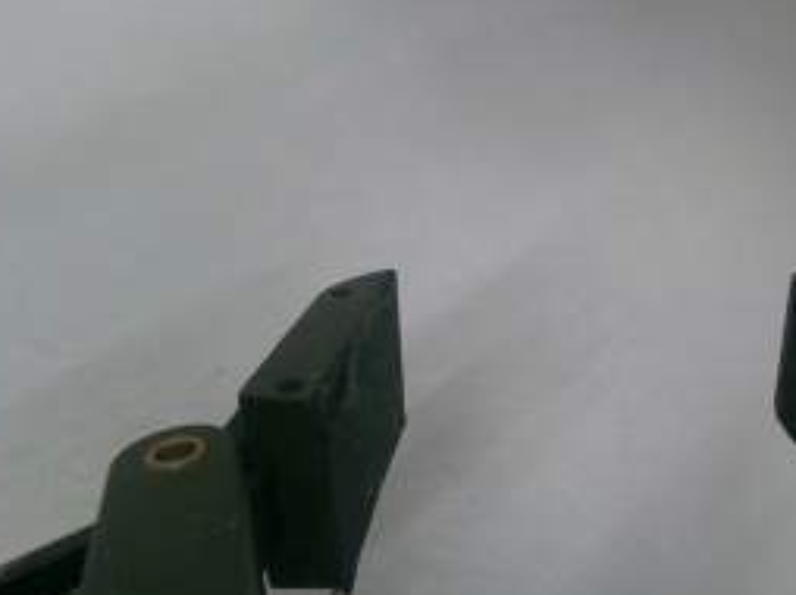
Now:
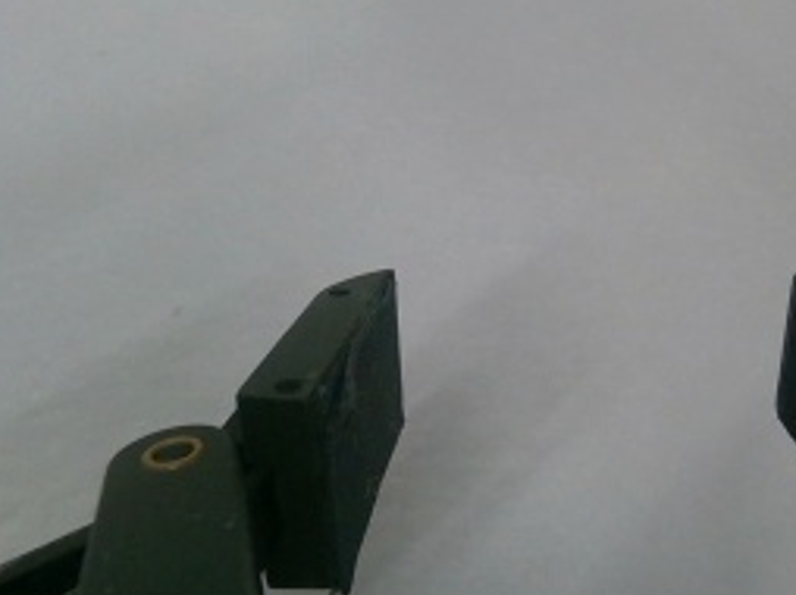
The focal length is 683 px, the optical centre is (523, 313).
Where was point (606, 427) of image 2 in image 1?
[645, 495]
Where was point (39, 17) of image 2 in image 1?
[84, 61]
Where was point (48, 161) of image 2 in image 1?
[92, 213]
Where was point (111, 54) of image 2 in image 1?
[155, 100]
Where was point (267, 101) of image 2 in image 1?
[310, 150]
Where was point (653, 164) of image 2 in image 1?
[695, 216]
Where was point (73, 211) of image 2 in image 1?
[116, 266]
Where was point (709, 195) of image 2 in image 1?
[752, 249]
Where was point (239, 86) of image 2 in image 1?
[282, 133]
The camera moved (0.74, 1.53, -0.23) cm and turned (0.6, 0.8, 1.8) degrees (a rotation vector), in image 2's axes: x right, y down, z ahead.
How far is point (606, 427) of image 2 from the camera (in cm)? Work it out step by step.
Match in image 1: (645, 495)
Lens distortion: small
Corrected for the turn = (645, 495) rotated by (-0.6, -0.8, -1.8) degrees = (641, 498)
Disparity in y = 498 - 427 = 71 px
Pixels from centre = 498 - 313 = 185 px
Depth = (focal length * move down - pixels from centre * move ahead) / disparity = (683 * 1.53 - 185 * (-0.23)) / 71 = (1044.99 - (-42.55)) / 71 = 1087.54 / 71 = 15.3 cm
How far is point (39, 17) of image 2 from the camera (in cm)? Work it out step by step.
Match in image 1: (84, 61)
Lens distortion: small
Corrected for the turn = (84, 61) rotated by (-0.6, -0.8, -1.8) degrees = (64, 81)
Disparity in y = 81 - 17 = 64 px
Pixels from centre = 81 - 313 = -232 px
Depth = (focal length * move down - pixels from centre * move ahead) / disparity = (683 * 1.53 - (-232) * (-0.23)) / 64 = (1044.99 - 53.36) / 64 = 991.63 / 64 = 15.5 cm
